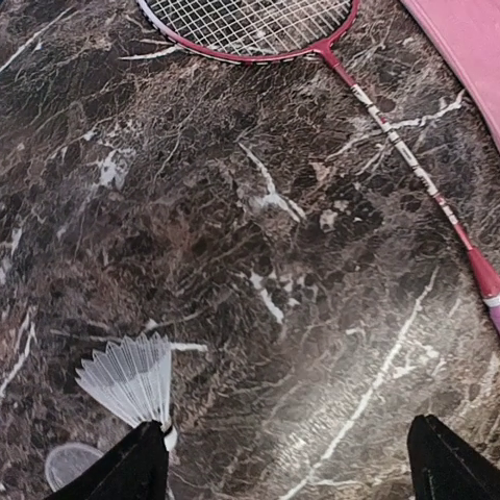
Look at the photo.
- The shuttlecock seen at [126, 377] left or right of gripper?
= left
- is the racket seen at [242, 31] right of the gripper?
= No.
- in the photo, does the racket seen at [242, 31] have to go down or up to get to the shuttlecock seen at [126, 377]?
= down
